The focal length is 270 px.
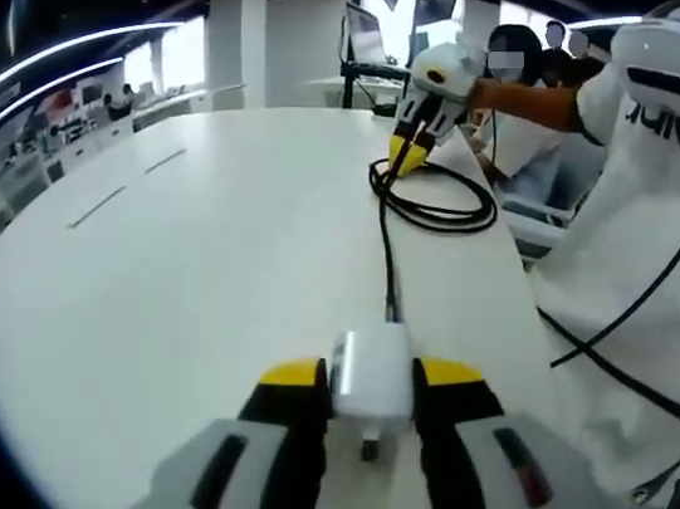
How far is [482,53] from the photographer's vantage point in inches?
7.92

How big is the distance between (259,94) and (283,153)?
4.416m

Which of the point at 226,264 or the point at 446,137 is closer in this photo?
the point at 226,264

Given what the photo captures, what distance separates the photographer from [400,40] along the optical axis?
3.010 metres

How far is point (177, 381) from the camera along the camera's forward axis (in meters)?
0.125

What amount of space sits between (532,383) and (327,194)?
0.266m

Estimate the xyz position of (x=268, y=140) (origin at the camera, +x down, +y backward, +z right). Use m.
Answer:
(-0.217, -0.466, -0.143)

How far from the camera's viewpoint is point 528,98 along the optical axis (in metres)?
0.274

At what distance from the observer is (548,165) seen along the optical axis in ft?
1.973

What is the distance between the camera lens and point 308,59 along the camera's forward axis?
3.794m

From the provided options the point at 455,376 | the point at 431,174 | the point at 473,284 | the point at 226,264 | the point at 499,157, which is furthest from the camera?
the point at 499,157

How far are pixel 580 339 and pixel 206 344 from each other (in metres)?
0.304

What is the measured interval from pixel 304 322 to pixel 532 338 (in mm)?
155

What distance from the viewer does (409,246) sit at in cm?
22.0

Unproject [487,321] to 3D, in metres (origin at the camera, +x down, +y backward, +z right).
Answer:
(0.047, -0.156, 0.098)

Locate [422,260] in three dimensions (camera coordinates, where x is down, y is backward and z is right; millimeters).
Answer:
(5, -206, 67)

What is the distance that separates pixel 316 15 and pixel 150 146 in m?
4.734

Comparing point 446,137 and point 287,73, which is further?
point 287,73

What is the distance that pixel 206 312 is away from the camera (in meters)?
0.167

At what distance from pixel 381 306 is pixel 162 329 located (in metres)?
0.157

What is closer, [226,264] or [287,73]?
[226,264]

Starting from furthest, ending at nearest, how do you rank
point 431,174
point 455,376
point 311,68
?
point 311,68 > point 431,174 > point 455,376

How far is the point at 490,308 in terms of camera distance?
164 millimetres
